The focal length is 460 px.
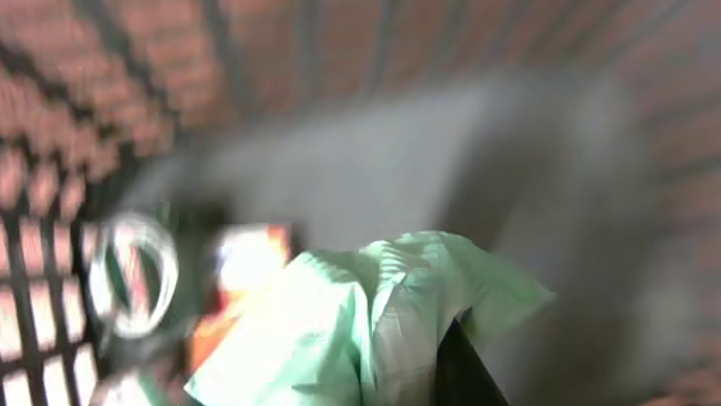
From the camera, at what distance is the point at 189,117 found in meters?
0.246

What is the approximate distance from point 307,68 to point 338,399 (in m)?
0.190

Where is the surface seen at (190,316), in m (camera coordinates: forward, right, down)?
(0.239, -0.086, 0.057)

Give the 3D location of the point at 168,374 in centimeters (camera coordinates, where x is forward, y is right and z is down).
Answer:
(24.2, -9.8, 8.8)

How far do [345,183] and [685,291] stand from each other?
0.240 meters

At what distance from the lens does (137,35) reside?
17.5 cm

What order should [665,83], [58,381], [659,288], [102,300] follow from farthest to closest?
[659,288] → [665,83] → [102,300] → [58,381]

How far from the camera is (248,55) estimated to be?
0.206 m

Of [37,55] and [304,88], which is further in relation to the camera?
[304,88]

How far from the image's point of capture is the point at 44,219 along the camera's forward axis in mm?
236

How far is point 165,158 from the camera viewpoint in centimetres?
27.9

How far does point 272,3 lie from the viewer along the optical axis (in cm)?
17.6

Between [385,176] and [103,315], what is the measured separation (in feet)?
0.582

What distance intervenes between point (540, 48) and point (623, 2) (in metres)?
0.051

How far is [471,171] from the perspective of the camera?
12.23 inches

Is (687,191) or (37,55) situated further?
(687,191)

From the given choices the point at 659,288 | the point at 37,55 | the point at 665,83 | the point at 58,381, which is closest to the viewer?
the point at 37,55

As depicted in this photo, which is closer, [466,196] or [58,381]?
[58,381]

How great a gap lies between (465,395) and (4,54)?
193 millimetres

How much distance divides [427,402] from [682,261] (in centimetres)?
31.0

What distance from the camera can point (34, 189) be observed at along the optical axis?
225mm

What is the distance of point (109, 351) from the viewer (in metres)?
0.251

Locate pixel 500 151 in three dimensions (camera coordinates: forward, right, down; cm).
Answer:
(31.6, 9.9, -3.6)
